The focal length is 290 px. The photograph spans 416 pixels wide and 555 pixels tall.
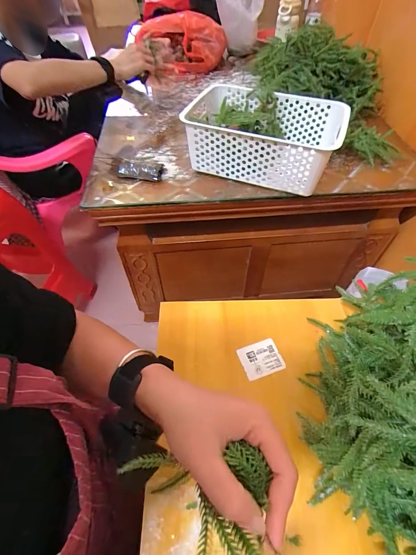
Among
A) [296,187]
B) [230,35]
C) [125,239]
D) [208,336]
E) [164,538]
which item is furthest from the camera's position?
[230,35]

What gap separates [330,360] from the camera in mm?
369

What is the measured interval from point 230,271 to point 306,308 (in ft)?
1.359

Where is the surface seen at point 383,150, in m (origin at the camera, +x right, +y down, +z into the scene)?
(0.427, -0.311, 0.700)

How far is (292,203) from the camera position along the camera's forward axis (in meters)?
0.630

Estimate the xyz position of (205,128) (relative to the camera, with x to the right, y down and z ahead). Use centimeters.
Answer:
(-0.6, -28.7, 55.2)

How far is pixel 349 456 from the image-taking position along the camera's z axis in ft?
0.910

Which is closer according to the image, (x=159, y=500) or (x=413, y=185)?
(x=159, y=500)

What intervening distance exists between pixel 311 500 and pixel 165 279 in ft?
2.079

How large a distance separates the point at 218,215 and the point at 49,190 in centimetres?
66.7

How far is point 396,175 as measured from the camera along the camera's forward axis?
2.152 feet

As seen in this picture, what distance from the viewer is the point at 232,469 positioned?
0.605ft

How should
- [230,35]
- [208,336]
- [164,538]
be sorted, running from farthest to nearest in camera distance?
[230,35]
[208,336]
[164,538]

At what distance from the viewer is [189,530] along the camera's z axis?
0.305m

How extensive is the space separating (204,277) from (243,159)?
15.19 inches

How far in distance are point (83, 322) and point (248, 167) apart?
445 millimetres

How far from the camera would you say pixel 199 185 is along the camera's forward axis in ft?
2.080

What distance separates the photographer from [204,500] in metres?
0.206

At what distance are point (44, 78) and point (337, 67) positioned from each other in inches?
28.75

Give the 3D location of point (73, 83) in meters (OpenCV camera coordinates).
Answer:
(-0.304, -0.440, 0.650)

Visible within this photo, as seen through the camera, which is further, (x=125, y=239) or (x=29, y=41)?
(x=29, y=41)

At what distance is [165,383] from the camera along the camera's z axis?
0.772ft

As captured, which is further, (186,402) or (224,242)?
(224,242)
